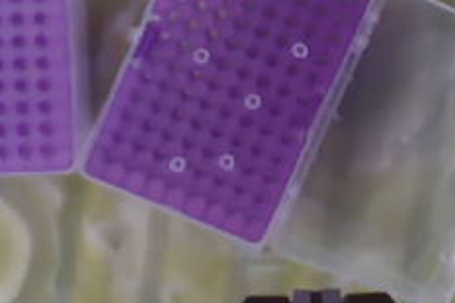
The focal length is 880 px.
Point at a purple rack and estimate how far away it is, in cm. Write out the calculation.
Position in the image: (256, 12)
Opposite edges: (139, 37), (323, 117)
Apparent size = √((323 - 139)² + (117 - 37)²) = 201 px
Actual size ≈ 8.1 cm
Distance = focal length × actual size / apparent size = 880 × 8.1 / 201 = 35.5 cm
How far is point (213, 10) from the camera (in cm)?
35.5
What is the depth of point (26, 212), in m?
0.406
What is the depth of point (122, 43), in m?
0.399
